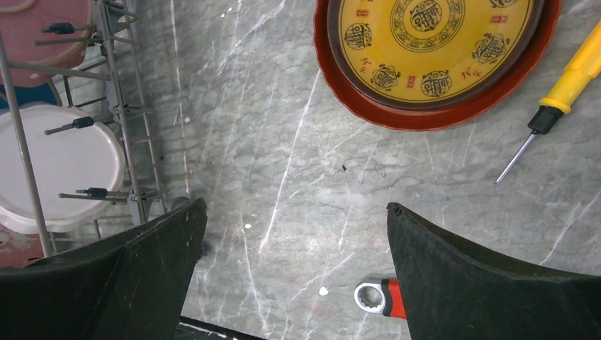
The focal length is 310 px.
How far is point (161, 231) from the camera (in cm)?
10.5
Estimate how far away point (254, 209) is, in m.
0.34
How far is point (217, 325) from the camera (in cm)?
38.2
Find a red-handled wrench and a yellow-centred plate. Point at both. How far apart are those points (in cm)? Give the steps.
Red-handled wrench: pixel (385, 304), depth ≈ 27.6 cm
Yellow-centred plate: pixel (424, 51), depth ≈ 24.5 cm
Gap across the image ≈ 21.8 cm
Depth gap = 27.6 - 24.5 = 3.1 cm
Distance = √(gap across the image² + depth gap²) = √(21.8² + 3.1²) = 22.0 cm
